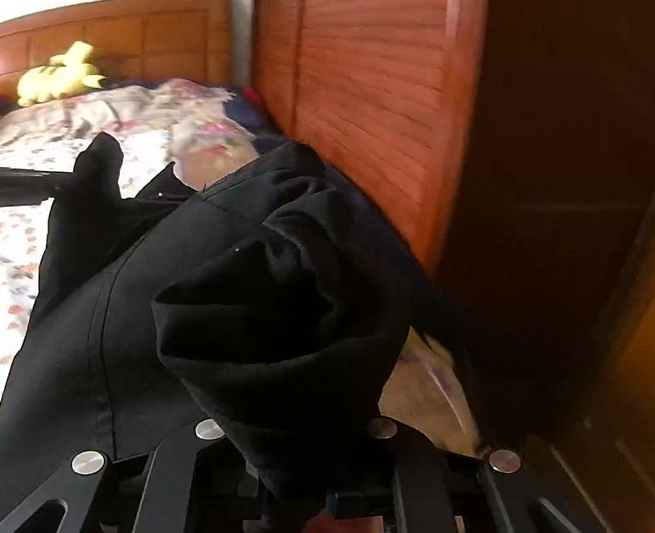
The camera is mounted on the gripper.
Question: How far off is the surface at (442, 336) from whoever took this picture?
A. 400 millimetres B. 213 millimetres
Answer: A

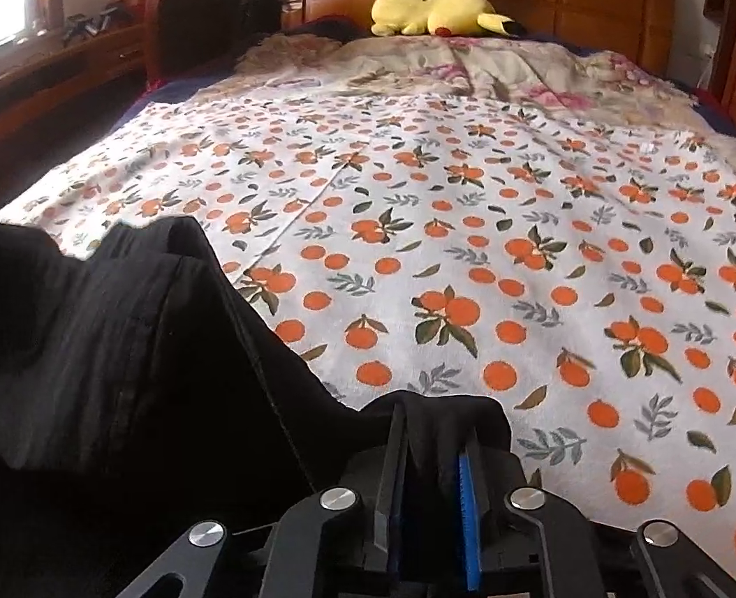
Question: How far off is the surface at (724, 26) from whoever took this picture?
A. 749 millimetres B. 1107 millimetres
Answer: A

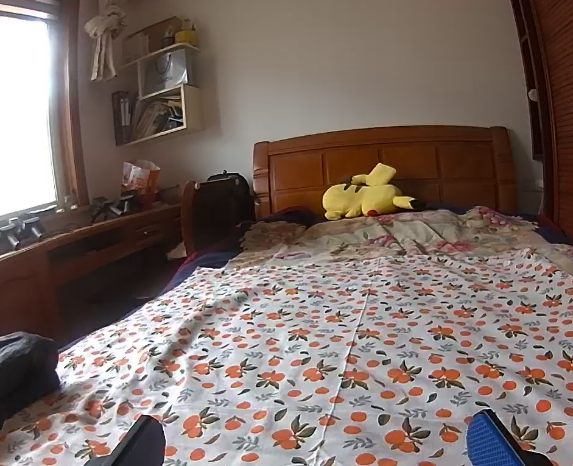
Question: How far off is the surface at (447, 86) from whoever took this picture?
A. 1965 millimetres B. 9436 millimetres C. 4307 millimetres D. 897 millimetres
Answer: A

